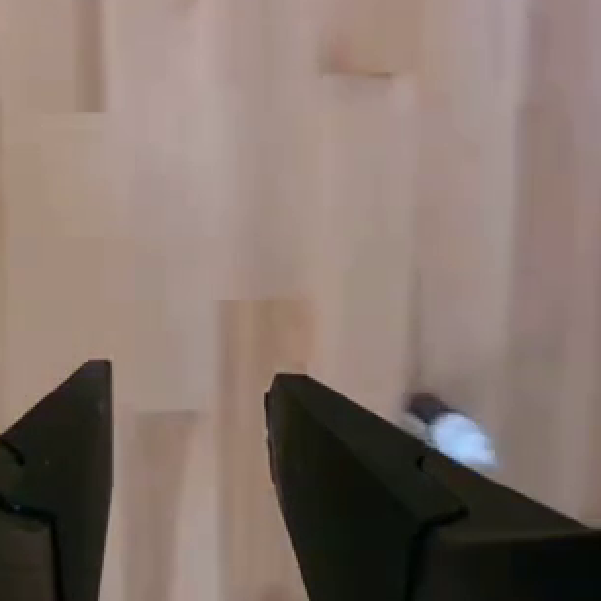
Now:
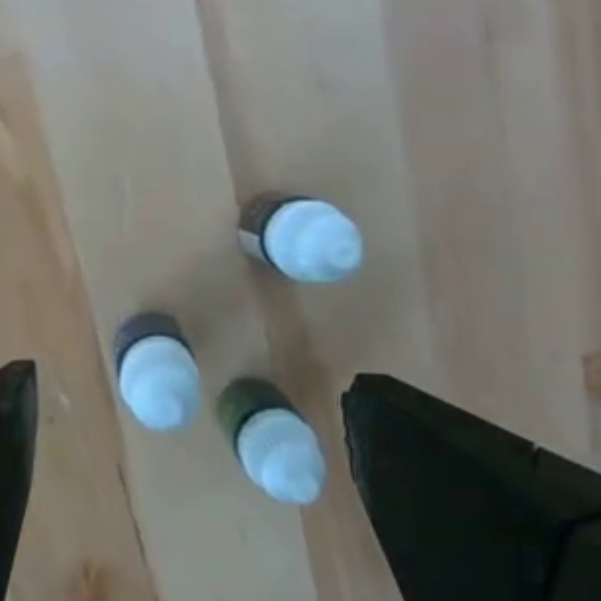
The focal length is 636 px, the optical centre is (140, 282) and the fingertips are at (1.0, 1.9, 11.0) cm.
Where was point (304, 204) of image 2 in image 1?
[458, 419]
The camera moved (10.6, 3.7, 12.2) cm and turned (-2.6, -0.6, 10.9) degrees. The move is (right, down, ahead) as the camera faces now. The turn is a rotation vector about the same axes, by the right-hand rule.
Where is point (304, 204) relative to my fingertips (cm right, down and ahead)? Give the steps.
Match in image 1: (458, 419)
Lens distortion: small
Without the rotation = (458, 419) rotated by (2.6, 0.6, -10.9) degrees = (482, 327)
Disparity in x = 482 - 304 = 178 px
Pixels from centre = 482 - 140 = 342 px
Depth = (focal length * move right - pixels from centre * move ahead) / disparity = (636 * 10.6 - 342 * 12.2) / 178 = (6741.6 - 4172.4) / 178 = 2569.2 / 178 = 14.4 cm
Right of the camera = (x - centre x) * depth / focal length = (304 - 140) * 14.4 / 636 = 3.7 cm
Down from the camera = (y - centre y) * depth / focal length = (204 - 282) * 14.4 / 636 = -1.8 cm
From the fingertips = (right, down, depth) - fingertips = (3.7, -1.8, 14.4) - (1.0, 1.9, 11.0) = (2.7, -3.7, 3.4) cm
Is that point where the fingertips would close? no
